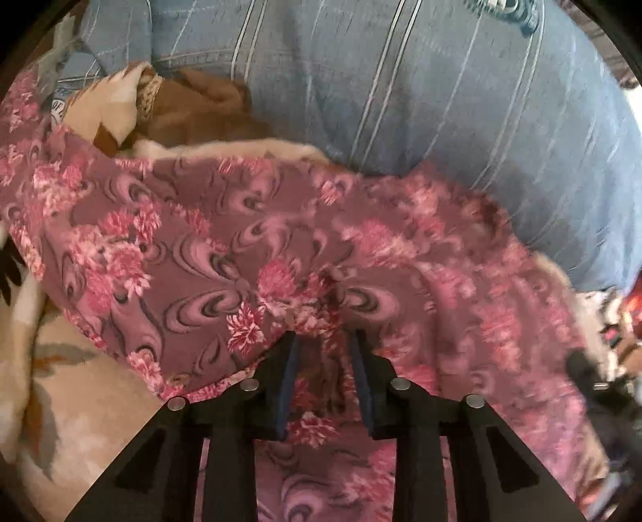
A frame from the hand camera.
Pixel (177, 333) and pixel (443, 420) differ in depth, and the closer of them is pixel (443, 420).
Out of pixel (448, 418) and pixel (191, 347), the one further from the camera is pixel (191, 347).
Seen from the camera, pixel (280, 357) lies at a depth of 0.090 m.
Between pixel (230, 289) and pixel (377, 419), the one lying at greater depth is pixel (230, 289).
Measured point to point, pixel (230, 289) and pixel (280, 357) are 0.043 m apart.
